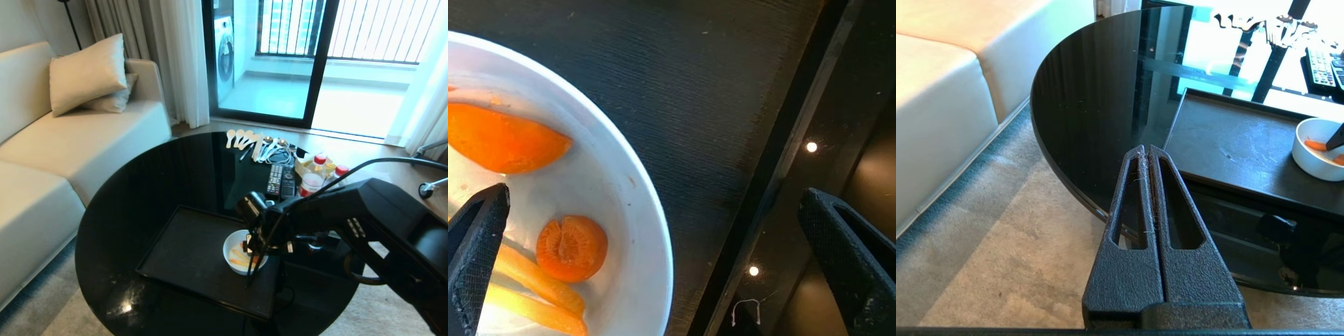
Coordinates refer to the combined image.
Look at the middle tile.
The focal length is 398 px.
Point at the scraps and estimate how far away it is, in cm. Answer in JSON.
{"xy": [495, 135], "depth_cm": 12.9}
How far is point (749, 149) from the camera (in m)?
0.136
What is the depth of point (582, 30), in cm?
12.1
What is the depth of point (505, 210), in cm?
11.7
